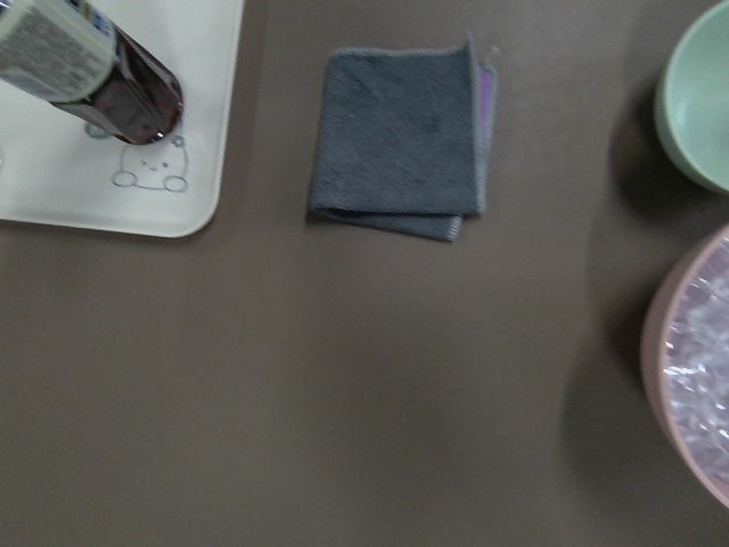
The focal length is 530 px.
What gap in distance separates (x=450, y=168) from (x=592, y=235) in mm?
115

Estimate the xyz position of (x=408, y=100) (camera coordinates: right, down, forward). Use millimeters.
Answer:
(31, -125, 385)

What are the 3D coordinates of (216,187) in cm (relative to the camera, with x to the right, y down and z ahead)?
(-11.3, -6.4, 40.1)

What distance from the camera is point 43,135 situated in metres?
0.413

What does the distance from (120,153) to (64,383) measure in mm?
186

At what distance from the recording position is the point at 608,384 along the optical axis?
0.379 metres

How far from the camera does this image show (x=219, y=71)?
40.2 cm

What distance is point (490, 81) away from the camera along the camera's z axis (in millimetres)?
384

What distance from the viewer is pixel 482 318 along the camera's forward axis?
0.390 m

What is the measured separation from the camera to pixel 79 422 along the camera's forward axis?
41.2 centimetres

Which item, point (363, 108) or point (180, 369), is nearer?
point (363, 108)

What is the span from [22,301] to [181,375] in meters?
0.142

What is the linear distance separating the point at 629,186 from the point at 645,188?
11 millimetres

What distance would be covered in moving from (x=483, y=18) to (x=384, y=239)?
181mm

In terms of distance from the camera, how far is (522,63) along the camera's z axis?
1.271 feet

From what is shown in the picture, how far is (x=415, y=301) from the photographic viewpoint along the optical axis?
0.395 meters

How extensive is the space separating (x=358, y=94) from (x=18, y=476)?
1.309 ft

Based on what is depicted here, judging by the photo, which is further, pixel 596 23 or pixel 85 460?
pixel 85 460

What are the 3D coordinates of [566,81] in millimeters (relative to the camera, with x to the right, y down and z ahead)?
(147, -139, 385)

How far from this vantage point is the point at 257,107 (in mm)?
396
